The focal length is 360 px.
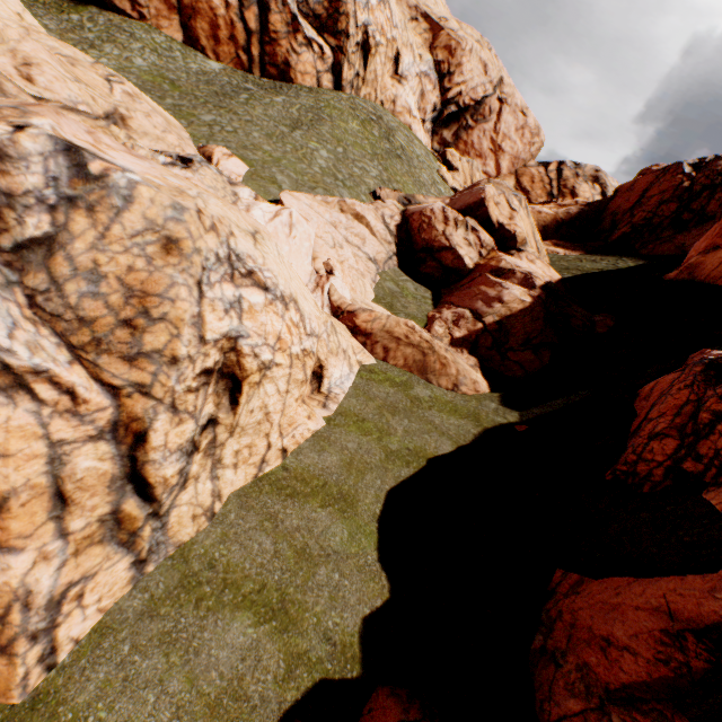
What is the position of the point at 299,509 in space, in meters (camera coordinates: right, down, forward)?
(-1.66, 4.01, 9.75)

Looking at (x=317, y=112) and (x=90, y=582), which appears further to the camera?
(x=317, y=112)

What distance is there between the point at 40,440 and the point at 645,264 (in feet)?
121

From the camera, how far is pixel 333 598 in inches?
327

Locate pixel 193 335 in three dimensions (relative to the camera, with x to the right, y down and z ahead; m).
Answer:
(-3.44, -0.52, 7.41)

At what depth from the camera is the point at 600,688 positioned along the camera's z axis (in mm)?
6523

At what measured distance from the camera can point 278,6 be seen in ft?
112

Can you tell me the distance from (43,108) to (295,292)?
245 inches

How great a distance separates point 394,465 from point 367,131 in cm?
3714

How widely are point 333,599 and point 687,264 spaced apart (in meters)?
26.0

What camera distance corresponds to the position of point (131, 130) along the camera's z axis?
17688mm

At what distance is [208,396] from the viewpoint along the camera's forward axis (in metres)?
7.96

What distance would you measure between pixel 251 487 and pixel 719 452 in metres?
11.5

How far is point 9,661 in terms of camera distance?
19.5ft

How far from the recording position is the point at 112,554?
712cm

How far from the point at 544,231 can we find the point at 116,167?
4335 centimetres

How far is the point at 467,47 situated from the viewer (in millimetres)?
53156

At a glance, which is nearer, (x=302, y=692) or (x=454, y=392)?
(x=302, y=692)

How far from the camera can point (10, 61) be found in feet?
49.0

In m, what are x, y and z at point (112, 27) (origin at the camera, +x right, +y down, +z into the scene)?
(-21.09, -28.27, 30.61)

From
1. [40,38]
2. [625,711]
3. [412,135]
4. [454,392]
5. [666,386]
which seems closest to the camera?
[625,711]

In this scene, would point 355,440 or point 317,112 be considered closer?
point 355,440

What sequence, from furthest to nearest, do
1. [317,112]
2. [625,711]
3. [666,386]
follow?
[317,112] > [666,386] > [625,711]
